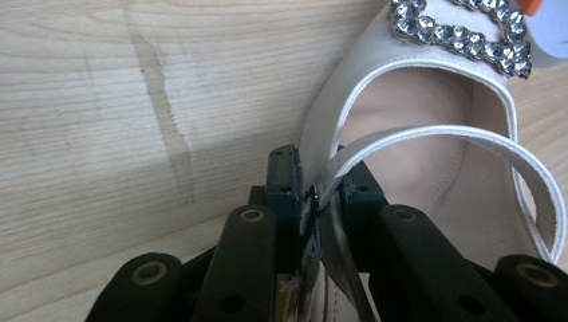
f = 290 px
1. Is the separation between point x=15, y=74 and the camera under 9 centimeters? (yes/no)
No.
